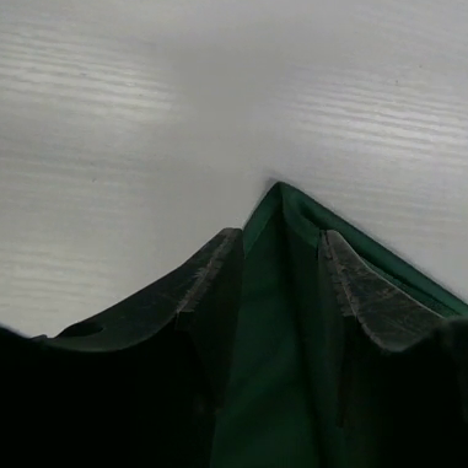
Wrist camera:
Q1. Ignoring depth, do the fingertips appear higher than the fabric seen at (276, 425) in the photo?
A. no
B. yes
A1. B

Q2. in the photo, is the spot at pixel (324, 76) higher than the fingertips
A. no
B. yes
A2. B

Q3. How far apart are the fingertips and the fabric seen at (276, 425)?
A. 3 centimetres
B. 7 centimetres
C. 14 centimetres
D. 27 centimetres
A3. C

